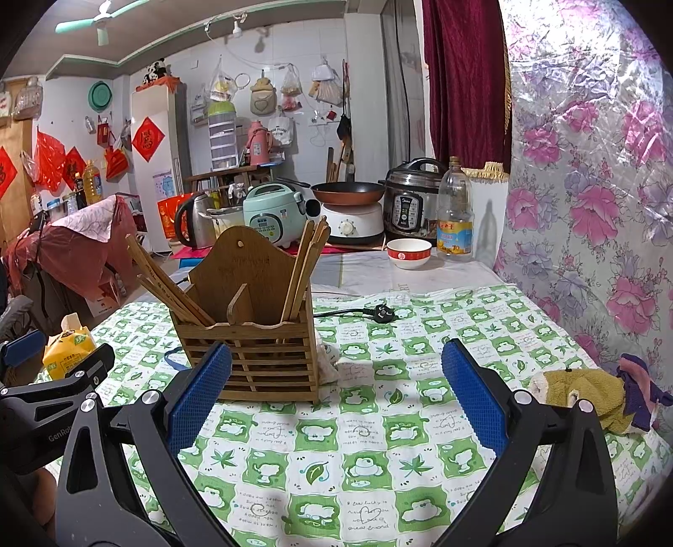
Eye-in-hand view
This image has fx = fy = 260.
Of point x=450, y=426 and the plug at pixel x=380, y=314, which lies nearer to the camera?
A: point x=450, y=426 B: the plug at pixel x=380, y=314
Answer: A
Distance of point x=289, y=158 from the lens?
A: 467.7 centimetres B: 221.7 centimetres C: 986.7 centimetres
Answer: B
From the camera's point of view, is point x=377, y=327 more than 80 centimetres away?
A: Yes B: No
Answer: B
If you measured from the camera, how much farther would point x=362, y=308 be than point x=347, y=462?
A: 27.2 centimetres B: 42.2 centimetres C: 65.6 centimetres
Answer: A
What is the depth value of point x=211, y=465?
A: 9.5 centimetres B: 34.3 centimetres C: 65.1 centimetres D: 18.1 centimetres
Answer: D
